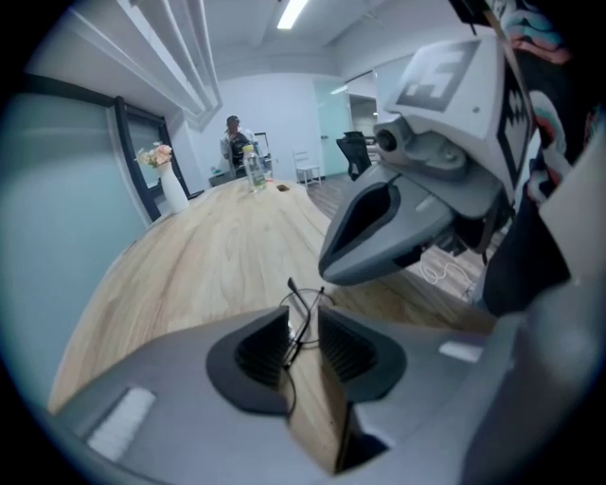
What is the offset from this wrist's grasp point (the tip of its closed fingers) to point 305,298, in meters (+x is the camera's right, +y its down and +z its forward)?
(-0.009, 0.010, 0.033)

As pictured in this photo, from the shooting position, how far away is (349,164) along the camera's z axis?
2.01 metres

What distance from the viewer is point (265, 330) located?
0.08 metres

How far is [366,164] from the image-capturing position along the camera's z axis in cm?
182.5

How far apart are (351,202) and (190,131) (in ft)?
8.61

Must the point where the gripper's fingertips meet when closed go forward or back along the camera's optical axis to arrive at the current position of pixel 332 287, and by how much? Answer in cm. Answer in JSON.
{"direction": "forward", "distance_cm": 4.0}

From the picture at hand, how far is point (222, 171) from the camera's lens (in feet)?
7.84

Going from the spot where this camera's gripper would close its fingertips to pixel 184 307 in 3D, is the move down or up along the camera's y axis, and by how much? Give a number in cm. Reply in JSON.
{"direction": "down", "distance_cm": 3.6}

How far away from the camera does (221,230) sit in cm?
30.8

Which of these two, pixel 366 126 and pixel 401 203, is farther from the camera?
pixel 366 126

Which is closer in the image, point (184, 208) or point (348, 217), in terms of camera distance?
point (348, 217)

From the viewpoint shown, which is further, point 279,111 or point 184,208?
point 279,111

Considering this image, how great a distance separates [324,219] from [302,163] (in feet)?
10.74

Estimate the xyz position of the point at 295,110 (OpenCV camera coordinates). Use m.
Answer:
(-0.216, -2.731, 2.440)

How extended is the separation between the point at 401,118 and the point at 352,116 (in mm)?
4395

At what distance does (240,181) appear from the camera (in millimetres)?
911

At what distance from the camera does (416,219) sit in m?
0.07

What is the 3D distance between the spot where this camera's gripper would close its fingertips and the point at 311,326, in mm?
27

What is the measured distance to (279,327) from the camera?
93mm

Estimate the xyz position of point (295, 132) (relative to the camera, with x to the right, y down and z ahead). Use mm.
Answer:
(-220, -2304, 2676)

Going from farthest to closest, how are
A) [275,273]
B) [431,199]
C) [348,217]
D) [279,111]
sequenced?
1. [279,111]
2. [275,273]
3. [348,217]
4. [431,199]

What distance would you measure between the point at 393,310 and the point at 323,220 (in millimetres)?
199

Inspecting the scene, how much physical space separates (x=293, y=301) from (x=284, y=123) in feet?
11.31

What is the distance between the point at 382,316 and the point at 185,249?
0.38 m

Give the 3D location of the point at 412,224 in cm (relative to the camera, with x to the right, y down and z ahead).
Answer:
(5.8, -0.7, 6.8)

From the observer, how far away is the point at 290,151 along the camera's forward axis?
2.84 meters

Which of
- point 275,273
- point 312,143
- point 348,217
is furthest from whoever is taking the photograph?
point 312,143
